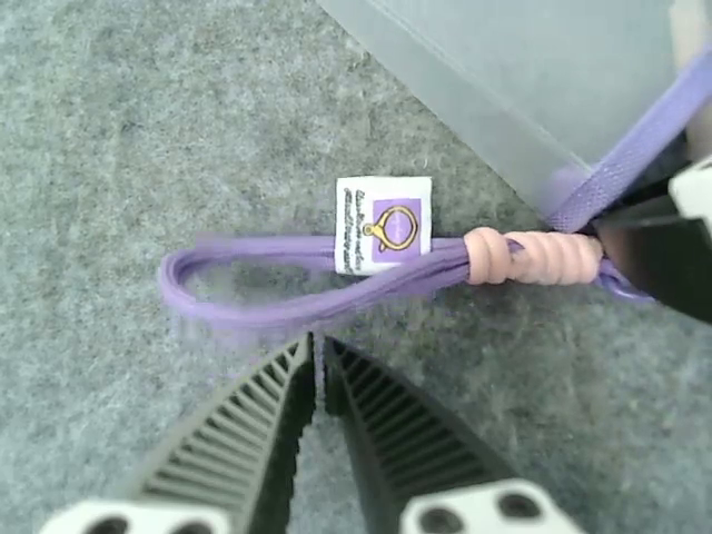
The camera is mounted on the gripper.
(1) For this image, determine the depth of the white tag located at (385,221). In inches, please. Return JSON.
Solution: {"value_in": 6.0}
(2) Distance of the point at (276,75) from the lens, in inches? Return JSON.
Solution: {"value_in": 7.0}
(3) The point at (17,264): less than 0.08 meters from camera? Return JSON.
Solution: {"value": false}
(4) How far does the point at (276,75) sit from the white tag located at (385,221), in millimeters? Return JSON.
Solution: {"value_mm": 71}
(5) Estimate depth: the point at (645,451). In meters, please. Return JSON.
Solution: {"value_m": 0.143}
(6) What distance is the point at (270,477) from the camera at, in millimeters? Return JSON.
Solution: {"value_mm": 84}
